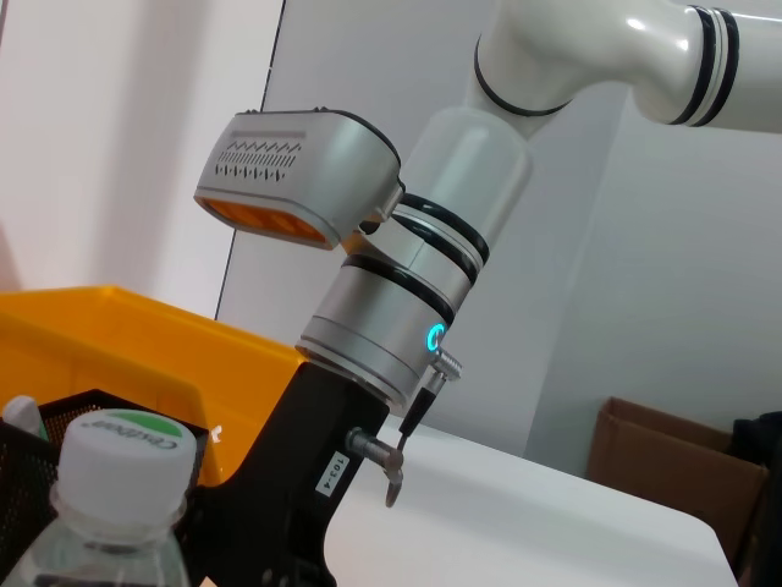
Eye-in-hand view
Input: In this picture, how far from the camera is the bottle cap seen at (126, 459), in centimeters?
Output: 18.0
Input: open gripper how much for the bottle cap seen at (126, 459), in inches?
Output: 1.2
